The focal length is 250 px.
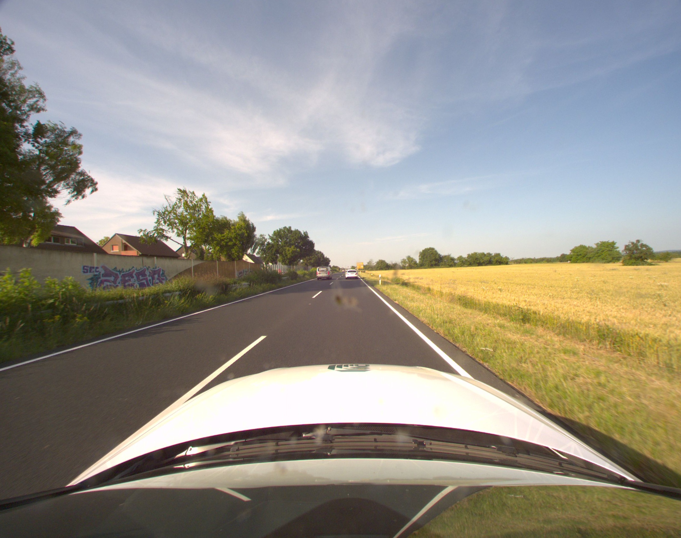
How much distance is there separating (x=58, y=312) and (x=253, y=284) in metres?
12.2

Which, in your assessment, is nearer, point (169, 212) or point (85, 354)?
point (85, 354)

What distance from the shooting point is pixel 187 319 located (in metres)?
8.33

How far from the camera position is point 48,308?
231 inches

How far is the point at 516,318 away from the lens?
994 centimetres

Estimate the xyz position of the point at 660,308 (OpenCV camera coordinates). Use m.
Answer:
(11.42, 1.45, 9.22)

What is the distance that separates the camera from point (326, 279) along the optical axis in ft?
116

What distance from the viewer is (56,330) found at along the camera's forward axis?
5697 mm

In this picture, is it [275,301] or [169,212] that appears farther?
[169,212]

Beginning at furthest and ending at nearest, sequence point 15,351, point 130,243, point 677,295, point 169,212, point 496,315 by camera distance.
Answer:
1. point 130,243
2. point 169,212
3. point 677,295
4. point 496,315
5. point 15,351

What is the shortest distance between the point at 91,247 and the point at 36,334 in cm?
4920

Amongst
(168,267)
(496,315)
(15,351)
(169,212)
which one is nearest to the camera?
(15,351)

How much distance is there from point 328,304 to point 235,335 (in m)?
5.46

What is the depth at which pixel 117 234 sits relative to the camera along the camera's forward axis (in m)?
49.9

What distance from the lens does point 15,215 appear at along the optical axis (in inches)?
742

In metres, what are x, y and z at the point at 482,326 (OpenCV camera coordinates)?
(3.66, 1.54, 6.78)

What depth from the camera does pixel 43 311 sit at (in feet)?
19.1

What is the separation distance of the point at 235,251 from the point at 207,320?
145 ft

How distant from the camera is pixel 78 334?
587cm

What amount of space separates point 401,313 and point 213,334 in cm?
573

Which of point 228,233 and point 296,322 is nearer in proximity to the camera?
point 296,322

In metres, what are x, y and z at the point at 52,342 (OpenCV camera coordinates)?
(-6.34, 1.61, 5.51)

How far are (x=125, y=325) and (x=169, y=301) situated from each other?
240 centimetres
